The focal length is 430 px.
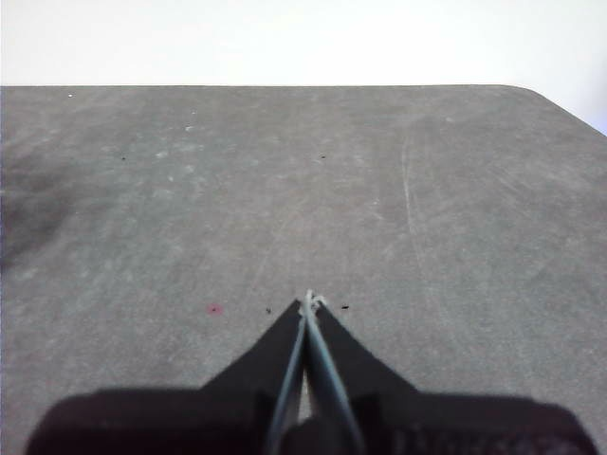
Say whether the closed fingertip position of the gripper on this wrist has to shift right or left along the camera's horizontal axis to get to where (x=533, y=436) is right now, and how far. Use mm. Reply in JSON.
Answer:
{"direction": "right", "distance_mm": 28}

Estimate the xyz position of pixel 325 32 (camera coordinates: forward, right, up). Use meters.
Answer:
(0.688, 0.024, 0.311)

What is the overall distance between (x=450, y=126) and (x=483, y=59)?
0.22 meters

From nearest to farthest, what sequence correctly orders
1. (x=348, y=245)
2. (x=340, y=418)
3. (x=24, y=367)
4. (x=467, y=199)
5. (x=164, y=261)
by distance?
(x=340, y=418) < (x=24, y=367) < (x=164, y=261) < (x=348, y=245) < (x=467, y=199)

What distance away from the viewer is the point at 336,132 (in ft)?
1.87

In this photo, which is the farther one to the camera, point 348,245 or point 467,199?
point 467,199

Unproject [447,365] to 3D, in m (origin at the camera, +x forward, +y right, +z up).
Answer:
(0.262, 0.083, -0.085)

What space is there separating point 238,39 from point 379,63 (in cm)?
23.5

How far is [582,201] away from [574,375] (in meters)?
0.24

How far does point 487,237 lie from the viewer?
374 millimetres

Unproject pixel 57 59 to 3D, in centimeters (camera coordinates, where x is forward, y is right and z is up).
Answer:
(69.0, -40.8, 26.9)

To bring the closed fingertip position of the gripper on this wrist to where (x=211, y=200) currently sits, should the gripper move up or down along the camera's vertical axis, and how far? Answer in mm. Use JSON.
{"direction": "up", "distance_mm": 51}

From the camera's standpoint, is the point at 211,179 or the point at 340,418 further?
the point at 211,179

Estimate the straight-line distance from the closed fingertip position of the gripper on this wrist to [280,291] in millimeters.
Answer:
181

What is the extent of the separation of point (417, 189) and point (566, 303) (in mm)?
181

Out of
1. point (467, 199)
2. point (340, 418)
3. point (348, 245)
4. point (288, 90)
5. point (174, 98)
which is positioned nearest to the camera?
point (340, 418)

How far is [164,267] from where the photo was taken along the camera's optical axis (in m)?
0.33

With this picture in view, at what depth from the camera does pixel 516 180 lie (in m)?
0.46

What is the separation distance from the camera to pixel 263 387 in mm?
79

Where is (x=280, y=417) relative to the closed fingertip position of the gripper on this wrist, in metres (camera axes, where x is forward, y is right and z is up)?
(-0.053, -0.006, -0.010)

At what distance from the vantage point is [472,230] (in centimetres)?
38.2

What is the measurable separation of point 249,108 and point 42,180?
0.985 ft

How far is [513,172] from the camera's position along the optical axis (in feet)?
1.57

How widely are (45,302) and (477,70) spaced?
0.71 metres

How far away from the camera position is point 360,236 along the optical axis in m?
0.37

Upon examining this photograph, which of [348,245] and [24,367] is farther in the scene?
[348,245]

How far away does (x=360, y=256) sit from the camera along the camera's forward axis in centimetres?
34.9
